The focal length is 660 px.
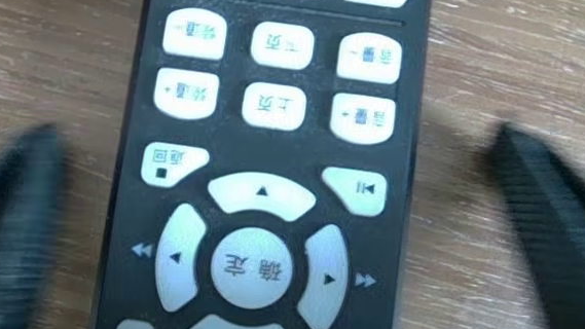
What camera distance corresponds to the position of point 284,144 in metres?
0.124

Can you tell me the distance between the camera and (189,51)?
0.113 meters

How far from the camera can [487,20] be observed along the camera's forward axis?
6.17 inches

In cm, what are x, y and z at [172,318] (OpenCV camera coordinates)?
(-2.3, 2.8, 12.0)

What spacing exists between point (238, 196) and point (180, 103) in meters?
0.022

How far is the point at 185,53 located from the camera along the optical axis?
113 millimetres

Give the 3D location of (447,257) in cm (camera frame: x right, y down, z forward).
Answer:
(3.3, 2.0, 14.6)

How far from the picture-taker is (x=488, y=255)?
0.476ft

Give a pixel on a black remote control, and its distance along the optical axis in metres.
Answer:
(272,145), 0.124 metres

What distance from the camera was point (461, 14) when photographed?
15.6cm

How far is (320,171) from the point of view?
0.411 feet

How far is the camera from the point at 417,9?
0.403ft

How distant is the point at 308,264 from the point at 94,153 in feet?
0.173

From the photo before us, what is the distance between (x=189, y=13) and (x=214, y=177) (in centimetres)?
3.1

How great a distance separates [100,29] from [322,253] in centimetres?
7.0
